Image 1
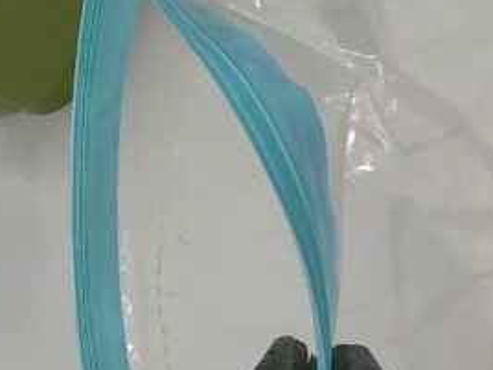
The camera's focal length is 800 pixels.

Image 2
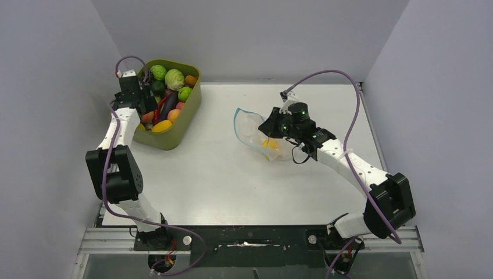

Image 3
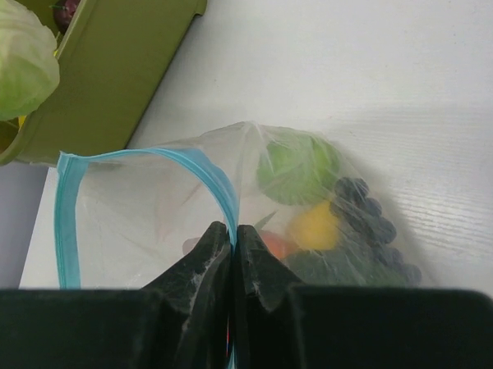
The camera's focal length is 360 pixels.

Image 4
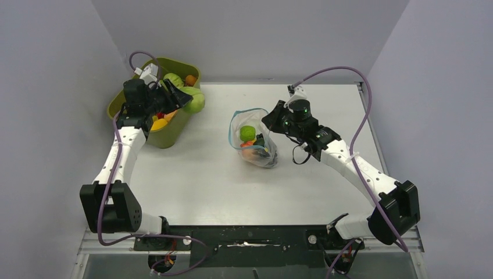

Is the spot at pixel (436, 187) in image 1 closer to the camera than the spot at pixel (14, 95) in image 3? nope
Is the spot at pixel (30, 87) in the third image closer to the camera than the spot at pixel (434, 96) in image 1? yep
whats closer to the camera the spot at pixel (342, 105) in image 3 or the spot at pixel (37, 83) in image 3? spot at pixel (37, 83) in image 3
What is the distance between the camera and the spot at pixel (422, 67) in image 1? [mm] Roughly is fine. 366
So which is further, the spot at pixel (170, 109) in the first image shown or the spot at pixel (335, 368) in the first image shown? spot at pixel (170, 109) in the first image shown
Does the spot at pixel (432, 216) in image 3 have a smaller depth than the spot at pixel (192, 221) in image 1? yep
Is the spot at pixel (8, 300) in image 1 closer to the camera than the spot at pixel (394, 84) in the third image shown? nope
